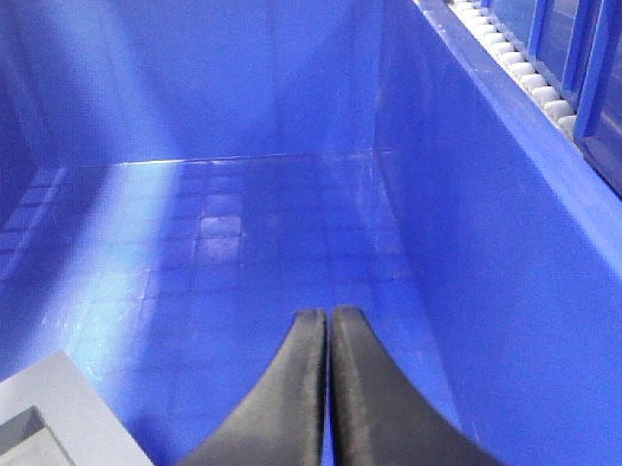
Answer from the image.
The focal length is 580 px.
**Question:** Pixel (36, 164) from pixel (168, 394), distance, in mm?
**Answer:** 304 mm.

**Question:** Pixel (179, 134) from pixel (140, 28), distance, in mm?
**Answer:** 100 mm.

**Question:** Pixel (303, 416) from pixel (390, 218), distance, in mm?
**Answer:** 403 mm.

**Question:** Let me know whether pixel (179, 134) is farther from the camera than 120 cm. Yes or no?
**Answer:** No.

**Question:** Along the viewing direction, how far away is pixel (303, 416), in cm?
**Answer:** 7.9 cm.

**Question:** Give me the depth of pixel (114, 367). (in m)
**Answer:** 0.363 m.

